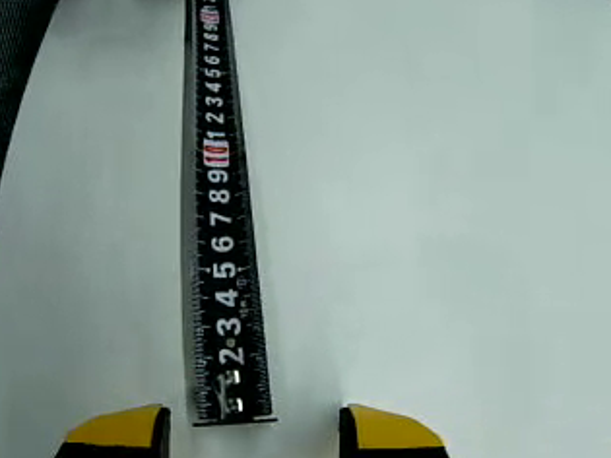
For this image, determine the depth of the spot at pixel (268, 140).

That's 17.7 centimeters.

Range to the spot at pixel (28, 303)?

13.0 centimeters or so.

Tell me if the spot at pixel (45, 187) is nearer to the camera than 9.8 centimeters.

No

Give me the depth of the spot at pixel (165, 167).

It's about 16.4 centimeters away.

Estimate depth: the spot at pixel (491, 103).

The camera is 21.1 centimeters from the spot at pixel (491, 103).

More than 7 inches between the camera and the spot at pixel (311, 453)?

No

